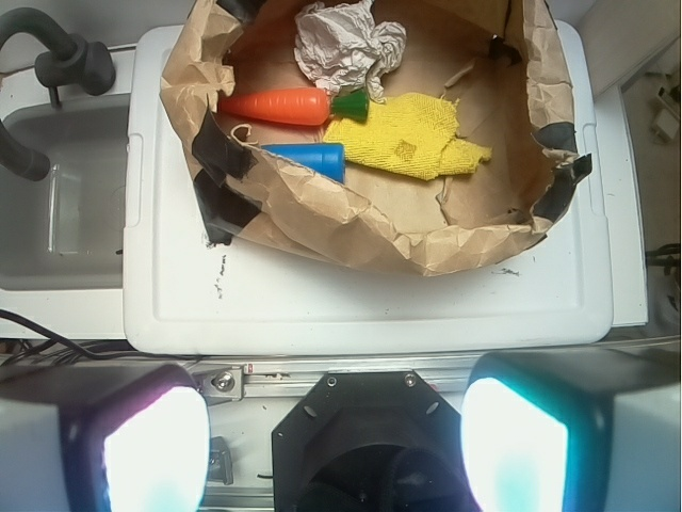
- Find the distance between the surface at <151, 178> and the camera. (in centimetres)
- ~29.1 centimetres
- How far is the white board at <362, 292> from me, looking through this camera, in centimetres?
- ~28.1 centimetres
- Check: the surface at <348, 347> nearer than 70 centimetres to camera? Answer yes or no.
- yes
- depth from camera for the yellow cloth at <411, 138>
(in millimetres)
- ~284 millimetres
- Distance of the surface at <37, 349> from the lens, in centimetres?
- ~30.0 centimetres
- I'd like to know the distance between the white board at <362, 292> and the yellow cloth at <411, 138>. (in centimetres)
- ~13.2 centimetres
